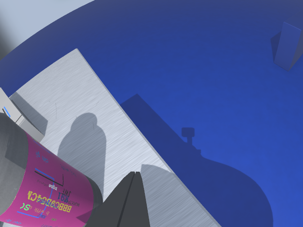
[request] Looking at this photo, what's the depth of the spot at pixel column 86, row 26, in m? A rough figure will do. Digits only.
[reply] 2.23
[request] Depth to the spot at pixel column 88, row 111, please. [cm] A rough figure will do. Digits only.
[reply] 18
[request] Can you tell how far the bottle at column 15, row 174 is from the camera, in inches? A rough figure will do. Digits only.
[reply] 2
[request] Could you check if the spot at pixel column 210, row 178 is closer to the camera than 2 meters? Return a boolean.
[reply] true
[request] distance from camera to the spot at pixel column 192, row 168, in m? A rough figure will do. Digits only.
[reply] 0.73
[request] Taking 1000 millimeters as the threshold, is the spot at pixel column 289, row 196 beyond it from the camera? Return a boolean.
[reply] false
